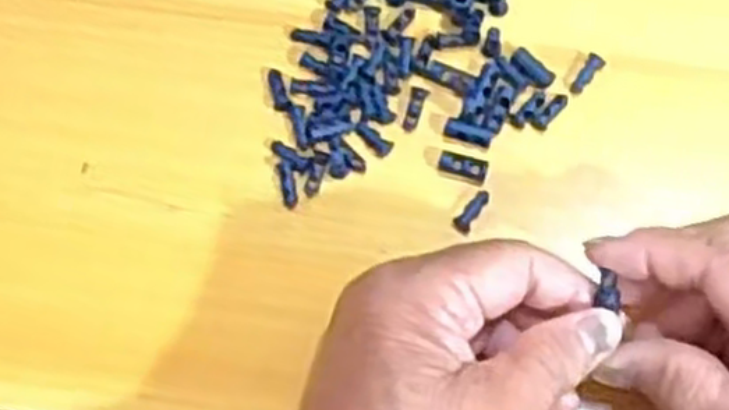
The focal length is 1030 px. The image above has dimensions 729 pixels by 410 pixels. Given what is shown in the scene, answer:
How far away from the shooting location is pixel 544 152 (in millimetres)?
385

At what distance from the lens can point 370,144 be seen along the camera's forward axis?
1.281ft

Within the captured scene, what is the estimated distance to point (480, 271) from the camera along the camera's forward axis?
0.317 meters

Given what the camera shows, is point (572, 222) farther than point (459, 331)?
Yes

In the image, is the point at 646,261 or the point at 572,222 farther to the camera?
the point at 572,222

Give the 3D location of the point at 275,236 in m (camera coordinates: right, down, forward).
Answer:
(-0.032, 0.011, 0.384)

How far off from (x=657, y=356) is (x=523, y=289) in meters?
0.047

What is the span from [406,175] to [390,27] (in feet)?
0.199

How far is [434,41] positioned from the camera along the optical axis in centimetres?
39.9

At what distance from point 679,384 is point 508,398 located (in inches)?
2.22

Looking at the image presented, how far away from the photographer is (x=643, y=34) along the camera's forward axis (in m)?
0.396

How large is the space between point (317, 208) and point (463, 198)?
2.15 inches

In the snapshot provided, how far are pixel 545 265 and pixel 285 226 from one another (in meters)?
0.105

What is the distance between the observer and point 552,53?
0.393m

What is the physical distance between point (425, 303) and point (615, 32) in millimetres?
154

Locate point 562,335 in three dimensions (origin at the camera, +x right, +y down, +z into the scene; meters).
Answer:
(0.062, 0.041, 0.317)

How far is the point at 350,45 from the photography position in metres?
0.400

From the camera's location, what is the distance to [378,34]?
401 millimetres

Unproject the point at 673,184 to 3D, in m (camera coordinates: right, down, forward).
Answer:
(0.120, -0.008, 0.388)

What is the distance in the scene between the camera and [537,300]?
328mm
